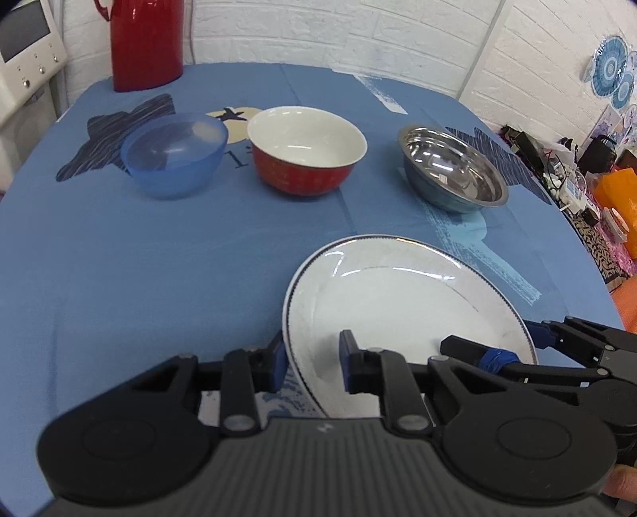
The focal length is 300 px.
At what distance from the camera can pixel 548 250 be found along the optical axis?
339 millimetres

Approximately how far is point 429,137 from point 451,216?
0.348ft

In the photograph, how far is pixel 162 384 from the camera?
0.078 m

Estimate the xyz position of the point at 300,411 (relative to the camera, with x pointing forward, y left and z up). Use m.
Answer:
(0.168, 0.018, -0.091)

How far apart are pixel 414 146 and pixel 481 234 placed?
0.426 feet

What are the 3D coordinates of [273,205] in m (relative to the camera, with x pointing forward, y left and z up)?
(0.261, 0.050, 0.053)

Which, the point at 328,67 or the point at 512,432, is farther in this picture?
the point at 328,67

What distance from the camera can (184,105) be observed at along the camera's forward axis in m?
0.345

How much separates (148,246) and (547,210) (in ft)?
1.883

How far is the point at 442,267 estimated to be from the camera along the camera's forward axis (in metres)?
0.221

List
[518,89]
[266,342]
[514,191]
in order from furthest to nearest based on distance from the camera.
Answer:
[518,89], [514,191], [266,342]

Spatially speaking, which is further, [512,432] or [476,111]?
[476,111]

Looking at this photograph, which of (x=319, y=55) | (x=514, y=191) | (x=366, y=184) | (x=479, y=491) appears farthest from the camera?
(x=319, y=55)

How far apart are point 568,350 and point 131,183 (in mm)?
405

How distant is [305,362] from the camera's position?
5.79 inches

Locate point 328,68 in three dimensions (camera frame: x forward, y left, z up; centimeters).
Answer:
(54.9, 0.0, 43.1)

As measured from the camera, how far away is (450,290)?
0.219 meters

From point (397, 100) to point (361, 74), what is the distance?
0.432ft

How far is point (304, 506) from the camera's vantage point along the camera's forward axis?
0.122 feet

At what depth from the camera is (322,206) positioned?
0.274 m

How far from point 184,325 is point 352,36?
2.081 feet

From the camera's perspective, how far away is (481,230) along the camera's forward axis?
0.316 m

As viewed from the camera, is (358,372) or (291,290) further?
(291,290)
